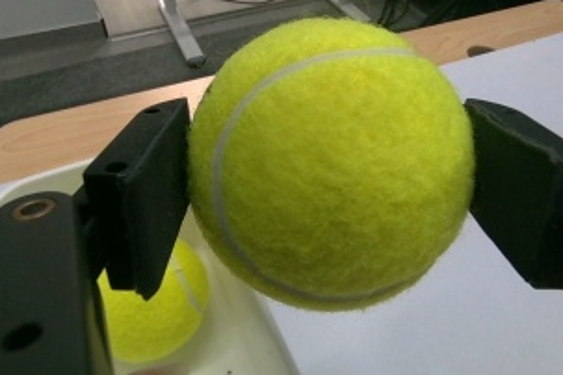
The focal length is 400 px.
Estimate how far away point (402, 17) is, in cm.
198.6
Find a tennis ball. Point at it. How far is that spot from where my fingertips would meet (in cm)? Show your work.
Where the fingertips would meet: pixel (316, 144), depth: about 10.8 cm
Tennis ball: pixel (333, 147), depth: about 7.9 cm
Ahead = object depth - fingertip depth = 7.9 - 10.8 = -2.9 cm
Right of the fingertips: about 0.2 cm
Down from the fingertips: about 0.2 cm
Total distance = sqrt(ahead^2 + right^2 + down^2) = sqrt((-2.9)^2 + 0.2^2 + 0.2^2) = 2.9 cm
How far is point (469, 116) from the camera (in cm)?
10.3
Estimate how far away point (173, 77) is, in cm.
154.1
